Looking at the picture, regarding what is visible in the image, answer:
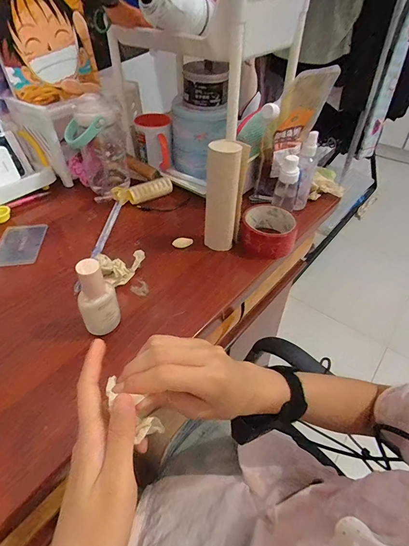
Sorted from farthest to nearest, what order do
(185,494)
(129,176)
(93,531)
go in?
(129,176), (185,494), (93,531)

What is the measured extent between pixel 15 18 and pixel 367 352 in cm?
142.6

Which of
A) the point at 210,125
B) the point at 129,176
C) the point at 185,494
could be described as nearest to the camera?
the point at 185,494

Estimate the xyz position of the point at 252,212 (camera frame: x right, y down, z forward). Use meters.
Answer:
(0.082, -0.103, 0.547)

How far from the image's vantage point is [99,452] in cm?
20.9

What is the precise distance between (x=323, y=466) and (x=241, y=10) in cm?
63.7

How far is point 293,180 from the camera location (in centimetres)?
55.2

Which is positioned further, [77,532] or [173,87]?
[173,87]

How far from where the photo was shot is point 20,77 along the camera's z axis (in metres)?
0.619

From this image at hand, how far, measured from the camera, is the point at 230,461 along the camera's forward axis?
1.567ft

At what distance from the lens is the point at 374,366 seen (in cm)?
124.0

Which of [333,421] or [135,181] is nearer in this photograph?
[333,421]

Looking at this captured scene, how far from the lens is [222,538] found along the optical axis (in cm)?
37.3

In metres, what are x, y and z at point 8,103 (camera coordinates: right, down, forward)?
(-0.389, -0.336, 0.636)

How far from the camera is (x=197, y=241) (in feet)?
1.788

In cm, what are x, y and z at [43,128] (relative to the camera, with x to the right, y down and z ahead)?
(-30.5, -27.2, 60.5)

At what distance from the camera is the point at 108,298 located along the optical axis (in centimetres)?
37.7

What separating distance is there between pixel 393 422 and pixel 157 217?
45.4cm

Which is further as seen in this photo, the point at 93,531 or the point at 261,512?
the point at 261,512

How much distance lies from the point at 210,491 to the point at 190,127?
61.1 centimetres

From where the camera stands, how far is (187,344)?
26.0cm

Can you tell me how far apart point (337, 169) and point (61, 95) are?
5.635 ft

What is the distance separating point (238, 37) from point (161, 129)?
0.249 m
